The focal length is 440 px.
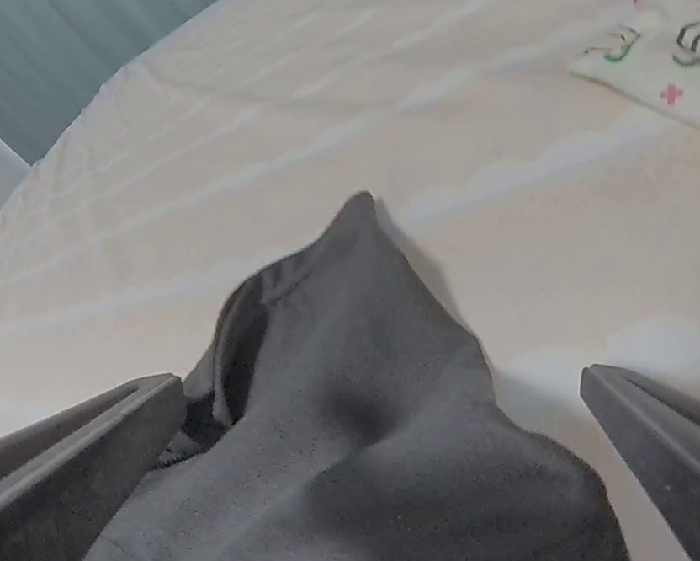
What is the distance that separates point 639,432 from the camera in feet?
0.244

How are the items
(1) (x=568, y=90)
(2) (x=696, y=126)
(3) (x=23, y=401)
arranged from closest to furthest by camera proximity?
(2) (x=696, y=126) → (1) (x=568, y=90) → (3) (x=23, y=401)

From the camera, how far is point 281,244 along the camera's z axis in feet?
0.680

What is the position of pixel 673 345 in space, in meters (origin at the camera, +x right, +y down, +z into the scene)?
(0.080, 0.020, 0.096)

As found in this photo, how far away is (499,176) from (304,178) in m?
0.110

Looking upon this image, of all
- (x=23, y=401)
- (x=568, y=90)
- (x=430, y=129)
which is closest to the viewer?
(x=568, y=90)

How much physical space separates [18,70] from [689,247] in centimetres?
226.4

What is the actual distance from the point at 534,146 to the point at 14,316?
1.537 feet

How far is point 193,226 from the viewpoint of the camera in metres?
0.267

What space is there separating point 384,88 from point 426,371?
0.563 ft

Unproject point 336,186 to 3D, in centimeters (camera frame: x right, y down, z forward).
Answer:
(-0.7, -4.5, 20.9)

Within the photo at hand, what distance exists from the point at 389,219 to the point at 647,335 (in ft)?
0.342

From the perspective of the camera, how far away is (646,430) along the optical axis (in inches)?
2.82

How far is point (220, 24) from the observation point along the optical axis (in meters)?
0.652

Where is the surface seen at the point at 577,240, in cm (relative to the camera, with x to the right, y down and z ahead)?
(7.0, -1.0, 12.5)

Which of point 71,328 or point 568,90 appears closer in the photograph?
point 568,90

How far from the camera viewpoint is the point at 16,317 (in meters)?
0.376

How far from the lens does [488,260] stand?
0.141 metres

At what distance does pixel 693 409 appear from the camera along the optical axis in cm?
6.9

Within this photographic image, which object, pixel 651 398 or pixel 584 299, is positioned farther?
pixel 584 299

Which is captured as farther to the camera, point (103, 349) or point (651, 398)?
point (103, 349)

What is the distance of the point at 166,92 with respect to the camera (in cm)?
54.5

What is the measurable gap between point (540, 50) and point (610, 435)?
170mm
